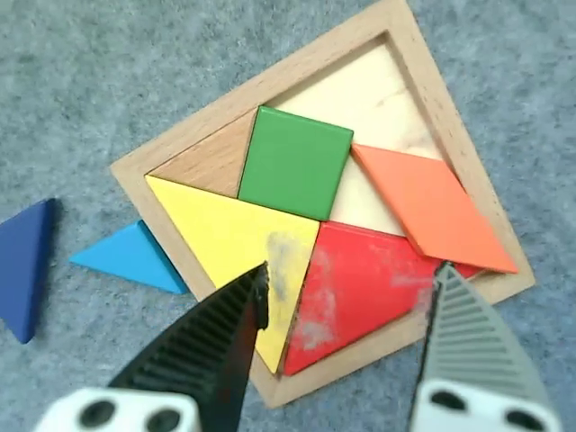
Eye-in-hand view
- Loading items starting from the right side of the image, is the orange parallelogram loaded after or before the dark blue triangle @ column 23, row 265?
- before
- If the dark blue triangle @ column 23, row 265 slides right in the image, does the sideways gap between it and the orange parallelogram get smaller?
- yes
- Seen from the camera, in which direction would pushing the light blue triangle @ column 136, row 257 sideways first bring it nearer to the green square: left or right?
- right
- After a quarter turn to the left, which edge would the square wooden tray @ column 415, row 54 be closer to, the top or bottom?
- top
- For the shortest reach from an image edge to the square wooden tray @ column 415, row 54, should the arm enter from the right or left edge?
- right
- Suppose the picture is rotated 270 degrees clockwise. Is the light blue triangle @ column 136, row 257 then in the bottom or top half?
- bottom
